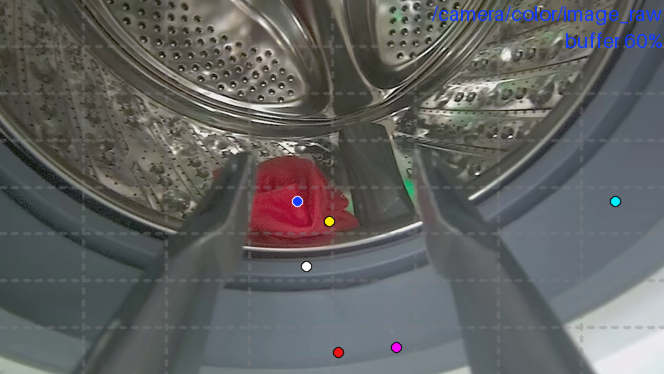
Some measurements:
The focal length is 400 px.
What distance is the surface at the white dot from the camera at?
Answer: 26.5 cm.
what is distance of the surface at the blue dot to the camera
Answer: 29.6 cm.
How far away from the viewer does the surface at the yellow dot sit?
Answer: 29.5 cm.
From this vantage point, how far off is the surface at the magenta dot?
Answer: 21.4 cm.
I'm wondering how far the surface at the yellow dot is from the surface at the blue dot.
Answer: 2.8 cm.
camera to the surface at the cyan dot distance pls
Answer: 18.8 cm.
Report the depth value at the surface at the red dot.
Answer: 21.6 cm.
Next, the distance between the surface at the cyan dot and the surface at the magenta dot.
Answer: 13.1 cm.
